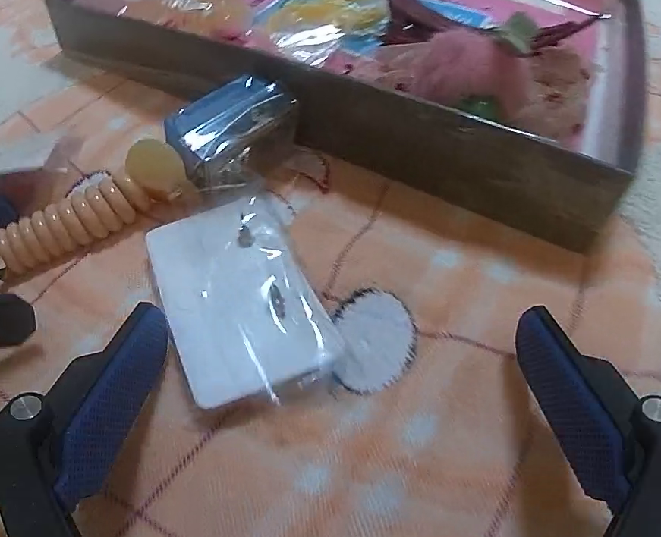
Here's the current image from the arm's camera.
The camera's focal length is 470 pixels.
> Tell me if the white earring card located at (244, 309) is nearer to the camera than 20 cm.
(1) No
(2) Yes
2
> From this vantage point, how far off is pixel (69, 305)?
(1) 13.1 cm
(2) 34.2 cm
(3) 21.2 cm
1
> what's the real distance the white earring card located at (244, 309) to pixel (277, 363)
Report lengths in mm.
18 mm.
